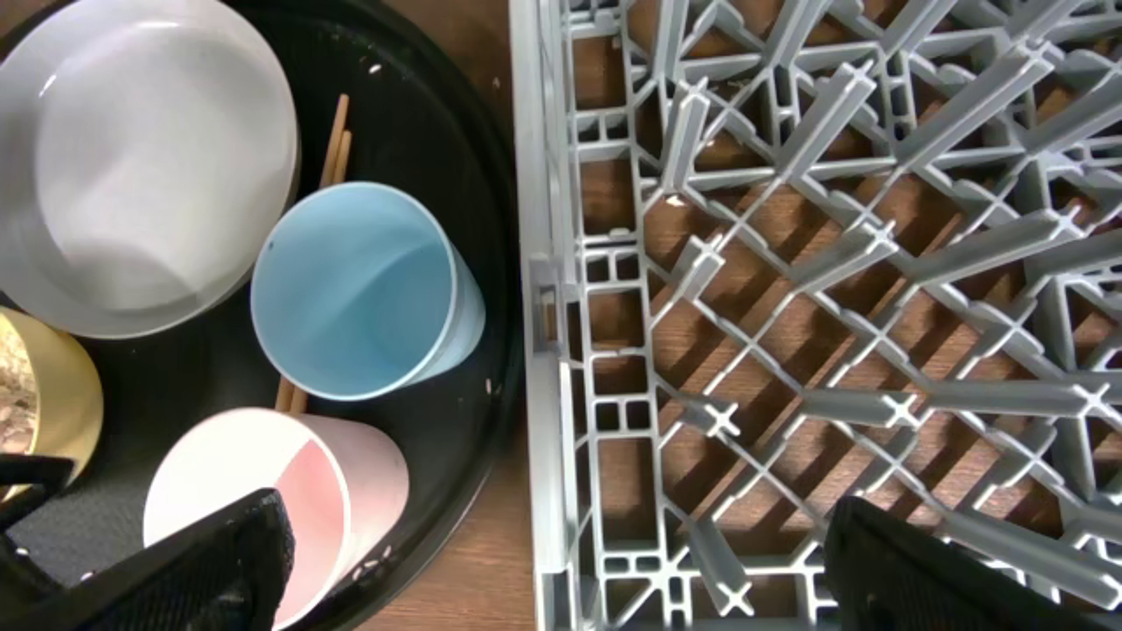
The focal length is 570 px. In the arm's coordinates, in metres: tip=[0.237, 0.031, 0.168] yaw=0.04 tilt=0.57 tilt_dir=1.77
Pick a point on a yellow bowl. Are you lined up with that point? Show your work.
Yellow bowl: at (67, 384)
Spot straight below the gripper: (595, 440)
Error right in the picture ≈ -0.252 m
Error up in the picture ≈ 0.023 m
Picture right, in the arm's axes = (cos(yaw), sin(yaw)) = (cos(0.04), sin(0.04)) = (0.999, 0.040)
Picture up, in the arm's axes = (-sin(yaw), cos(yaw)) = (-0.040, 0.999)
Move = error right × picture right + error up × picture up = -0.252 × (0.999, 0.040) + 0.023 × (-0.040, 0.999) = (-0.253, 0.013) m
New position = tip + move = (0.237, 0.031) + (-0.253, 0.013) = (-0.016, 0.044) m
Length of the move = √((-0.253)² + 0.013²) = 0.253 m
Lined up (within 0.02 m)? 0.253 ≥ 0.02, so no
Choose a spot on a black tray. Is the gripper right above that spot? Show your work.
Black tray: at (184, 374)
Spot straight below the gripper: (595, 440)
Error right in the picture ≈ -0.215 m
Error up in the picture ≈ 0.030 m
Picture right, in the arm's axes = (cos(yaw), sin(yaw)) = (cos(0.04), sin(0.04)) = (0.999, 0.040)
Picture up, in the arm's axes = (-sin(yaw), cos(yaw)) = (-0.040, 0.999)
Move = error right × picture right + error up × picture up = -0.215 × (0.999, 0.040) + 0.030 × (-0.040, 0.999) = (-0.216, 0.021) m
New position = tip + move = (0.237, 0.031) + (-0.216, 0.021) = (0.021, 0.052) m
Length of the move = √((-0.216)² + 0.021²) = 0.217 m
Lined up (within 0.02 m)? 0.217 ≥ 0.02, so no
